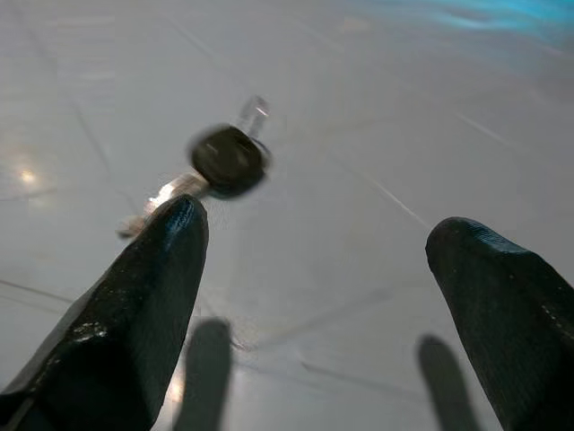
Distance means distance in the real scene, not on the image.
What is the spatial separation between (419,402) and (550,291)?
79 millimetres

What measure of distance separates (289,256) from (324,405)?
0.209 ft

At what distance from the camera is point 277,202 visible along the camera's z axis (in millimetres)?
190

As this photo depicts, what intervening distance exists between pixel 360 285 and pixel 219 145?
0.10 metres

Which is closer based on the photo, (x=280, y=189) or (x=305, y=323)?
(x=305, y=323)

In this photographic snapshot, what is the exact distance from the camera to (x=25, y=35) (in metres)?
0.33

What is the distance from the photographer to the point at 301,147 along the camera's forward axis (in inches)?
8.95

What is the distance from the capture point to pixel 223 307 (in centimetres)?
14.6

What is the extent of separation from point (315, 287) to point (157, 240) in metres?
0.09

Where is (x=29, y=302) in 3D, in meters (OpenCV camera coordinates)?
(-0.101, 0.035, 0.142)

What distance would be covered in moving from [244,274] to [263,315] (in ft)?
0.07

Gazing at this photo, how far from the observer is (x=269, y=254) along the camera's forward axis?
166 mm

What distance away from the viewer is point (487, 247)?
0.08 meters

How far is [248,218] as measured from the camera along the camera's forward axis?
0.18 m

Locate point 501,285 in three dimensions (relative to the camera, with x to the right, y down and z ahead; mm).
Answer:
(43, 14, 71)

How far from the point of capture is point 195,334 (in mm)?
137

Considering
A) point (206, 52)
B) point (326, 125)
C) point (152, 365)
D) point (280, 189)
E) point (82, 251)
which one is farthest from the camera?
point (206, 52)

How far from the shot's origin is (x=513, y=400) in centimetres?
7.0

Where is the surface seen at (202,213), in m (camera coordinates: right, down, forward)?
(-0.022, 0.000, 0.096)

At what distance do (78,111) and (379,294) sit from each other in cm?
22.2

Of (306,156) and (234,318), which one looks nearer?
(234,318)

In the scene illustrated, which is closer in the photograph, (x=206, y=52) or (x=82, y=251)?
(x=82, y=251)

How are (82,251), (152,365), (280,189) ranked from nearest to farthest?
(152,365) < (82,251) < (280,189)
